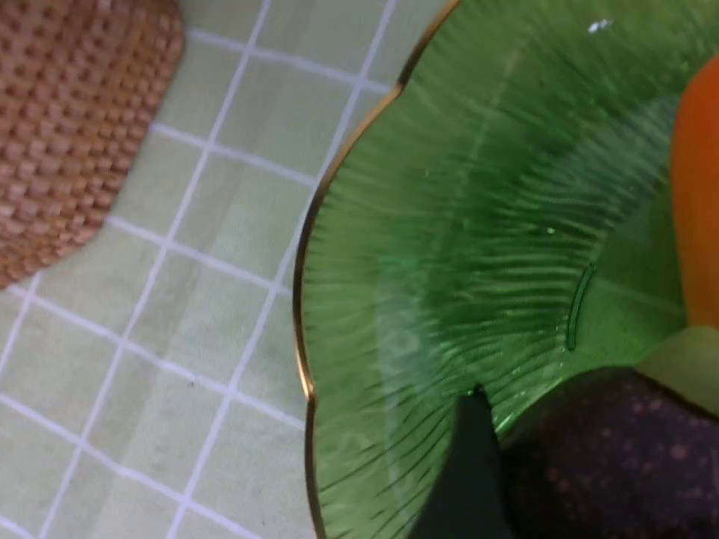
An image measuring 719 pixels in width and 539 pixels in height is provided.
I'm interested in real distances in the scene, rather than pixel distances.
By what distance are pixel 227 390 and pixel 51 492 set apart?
83mm

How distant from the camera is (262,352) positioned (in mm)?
246

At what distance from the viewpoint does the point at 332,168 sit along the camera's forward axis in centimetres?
20.2

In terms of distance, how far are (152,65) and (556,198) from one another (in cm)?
16.1

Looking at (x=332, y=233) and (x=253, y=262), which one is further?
(x=253, y=262)

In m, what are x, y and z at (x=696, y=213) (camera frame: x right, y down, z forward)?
(0.081, -0.013, 0.159)

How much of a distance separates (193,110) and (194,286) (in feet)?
0.235

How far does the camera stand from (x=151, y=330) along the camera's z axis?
265 mm

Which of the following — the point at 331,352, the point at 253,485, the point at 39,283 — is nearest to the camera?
the point at 331,352

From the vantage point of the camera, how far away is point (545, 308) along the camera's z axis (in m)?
0.215

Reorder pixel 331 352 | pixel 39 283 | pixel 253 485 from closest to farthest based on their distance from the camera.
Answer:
pixel 331 352 → pixel 253 485 → pixel 39 283

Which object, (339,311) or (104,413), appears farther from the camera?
(104,413)

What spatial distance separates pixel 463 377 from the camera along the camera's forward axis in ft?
0.707

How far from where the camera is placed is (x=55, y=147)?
242 mm

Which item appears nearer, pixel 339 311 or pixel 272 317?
pixel 339 311

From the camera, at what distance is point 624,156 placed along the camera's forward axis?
0.702 ft

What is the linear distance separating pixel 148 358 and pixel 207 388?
28mm

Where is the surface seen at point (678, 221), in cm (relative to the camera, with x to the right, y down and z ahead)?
(8.0, -1.2, 16.6)

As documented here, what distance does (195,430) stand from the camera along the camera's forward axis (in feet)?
0.816

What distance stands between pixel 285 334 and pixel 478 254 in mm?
75

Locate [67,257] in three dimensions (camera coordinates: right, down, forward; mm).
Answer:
(-116, -5, 280)

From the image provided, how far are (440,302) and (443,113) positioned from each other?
0.197ft

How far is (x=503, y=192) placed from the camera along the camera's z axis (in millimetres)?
222
